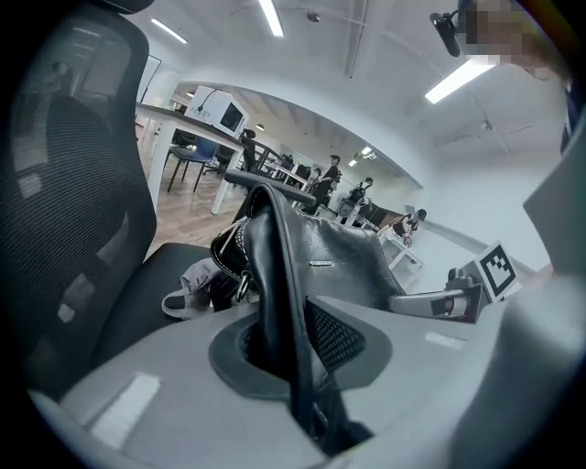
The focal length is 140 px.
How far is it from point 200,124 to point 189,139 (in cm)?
207.2

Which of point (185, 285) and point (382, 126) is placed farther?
point (382, 126)

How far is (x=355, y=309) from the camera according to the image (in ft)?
0.244

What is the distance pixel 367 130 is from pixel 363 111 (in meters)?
0.432

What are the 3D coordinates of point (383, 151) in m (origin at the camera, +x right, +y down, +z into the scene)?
(1.799, -1.633, 2.275)

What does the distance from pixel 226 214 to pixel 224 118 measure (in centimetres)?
93.8

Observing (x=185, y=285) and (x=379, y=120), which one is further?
(x=379, y=120)

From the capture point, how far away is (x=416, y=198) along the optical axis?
8.181 feet

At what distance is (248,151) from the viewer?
1.919m

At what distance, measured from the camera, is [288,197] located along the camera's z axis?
1.147 feet

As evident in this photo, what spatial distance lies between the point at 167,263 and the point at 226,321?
0.309m

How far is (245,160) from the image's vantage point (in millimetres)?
2033

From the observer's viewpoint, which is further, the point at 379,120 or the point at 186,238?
the point at 379,120

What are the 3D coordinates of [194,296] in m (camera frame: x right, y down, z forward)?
(-0.184, 0.119, 0.210)

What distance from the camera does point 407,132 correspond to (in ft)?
6.624

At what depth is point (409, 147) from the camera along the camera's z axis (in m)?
2.122

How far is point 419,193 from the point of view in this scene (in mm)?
2402
